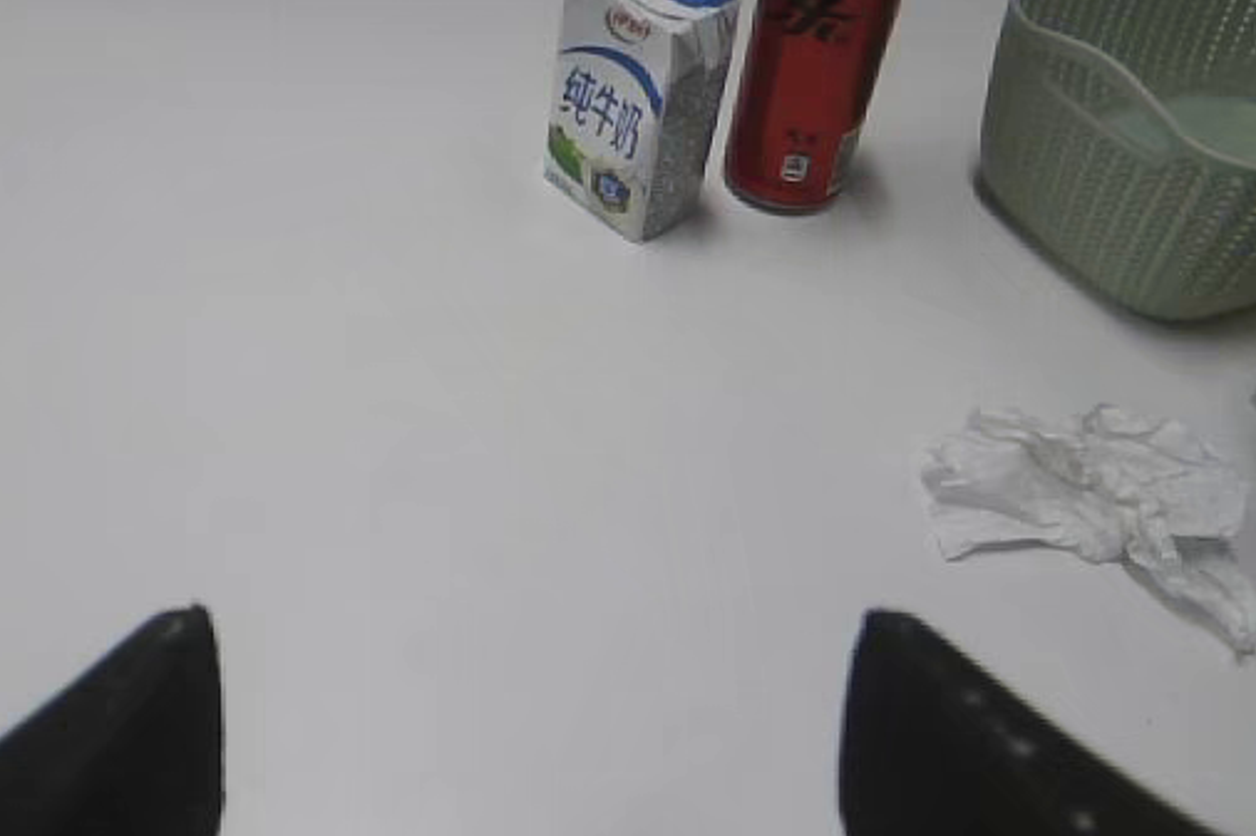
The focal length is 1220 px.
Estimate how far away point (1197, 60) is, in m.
0.59
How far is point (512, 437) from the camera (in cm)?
43.7
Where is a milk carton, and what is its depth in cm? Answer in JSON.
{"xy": [644, 31], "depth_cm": 44.8}
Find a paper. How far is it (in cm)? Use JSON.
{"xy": [1113, 487], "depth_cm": 42.1}
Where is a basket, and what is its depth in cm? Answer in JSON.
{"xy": [1140, 115], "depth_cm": 44.5}
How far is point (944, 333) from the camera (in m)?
0.49
